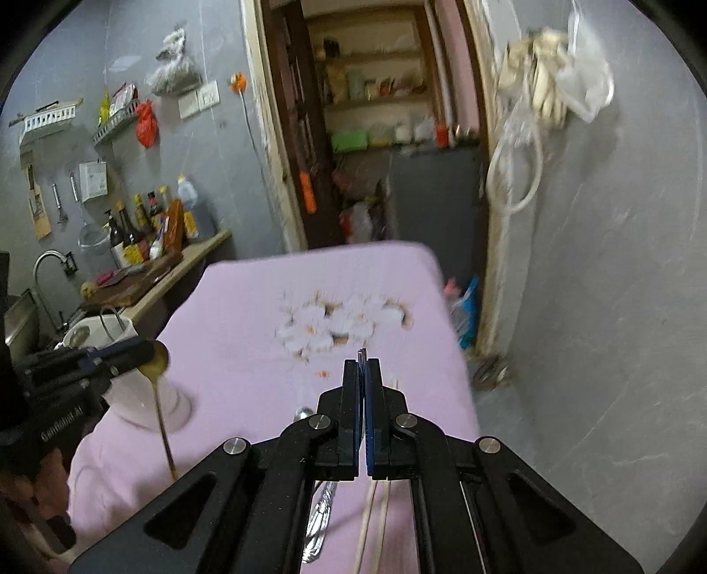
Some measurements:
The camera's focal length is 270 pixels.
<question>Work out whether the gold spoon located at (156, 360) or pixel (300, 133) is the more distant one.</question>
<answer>Pixel (300, 133) is the farther one.</answer>
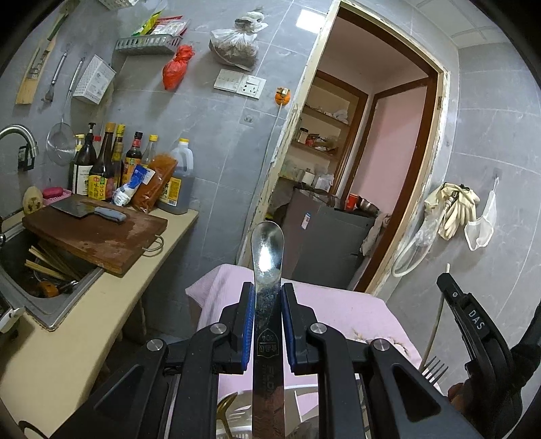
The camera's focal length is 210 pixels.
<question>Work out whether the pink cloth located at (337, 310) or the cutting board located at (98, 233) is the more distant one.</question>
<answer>The pink cloth is the farther one.</answer>
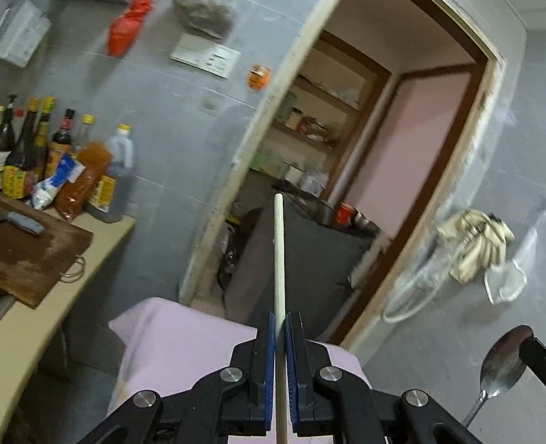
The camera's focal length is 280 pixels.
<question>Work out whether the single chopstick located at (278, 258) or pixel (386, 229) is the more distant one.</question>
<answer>Pixel (386, 229) is the farther one.</answer>
